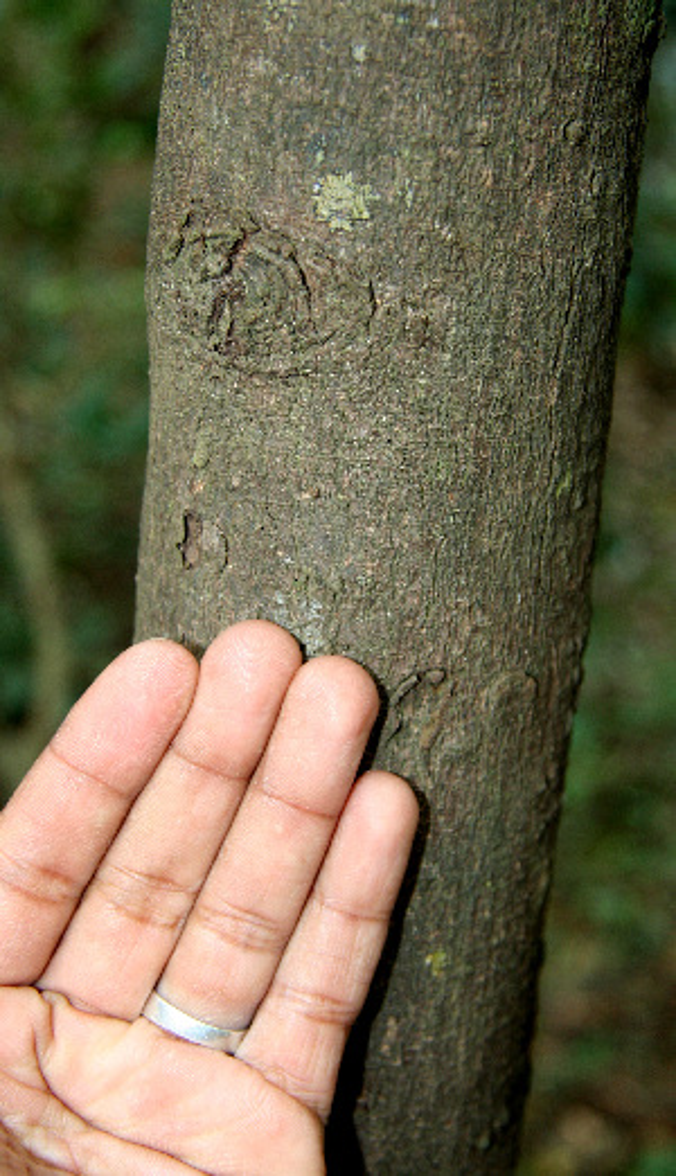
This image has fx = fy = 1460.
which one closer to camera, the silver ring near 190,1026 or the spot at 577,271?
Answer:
The spot at 577,271
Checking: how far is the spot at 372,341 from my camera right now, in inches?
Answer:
9.4 inches
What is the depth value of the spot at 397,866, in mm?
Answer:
268 millimetres
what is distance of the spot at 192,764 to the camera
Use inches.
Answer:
11.0 inches
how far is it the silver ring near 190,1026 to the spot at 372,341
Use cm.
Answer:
14.1 centimetres
